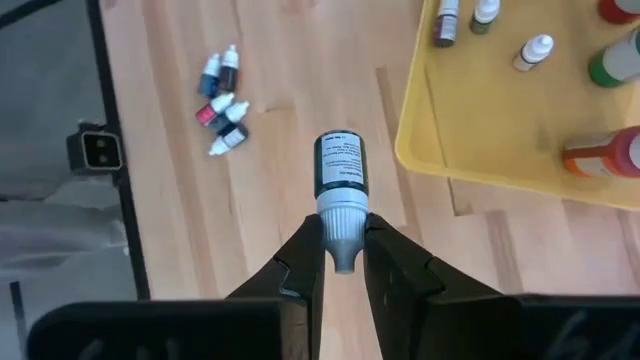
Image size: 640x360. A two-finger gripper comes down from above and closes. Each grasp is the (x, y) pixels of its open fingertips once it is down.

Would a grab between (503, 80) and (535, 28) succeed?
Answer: Yes

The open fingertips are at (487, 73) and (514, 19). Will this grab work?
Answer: No

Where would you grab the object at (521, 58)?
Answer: [[498, 82], [560, 34]]

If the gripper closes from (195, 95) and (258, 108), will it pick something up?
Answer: Yes

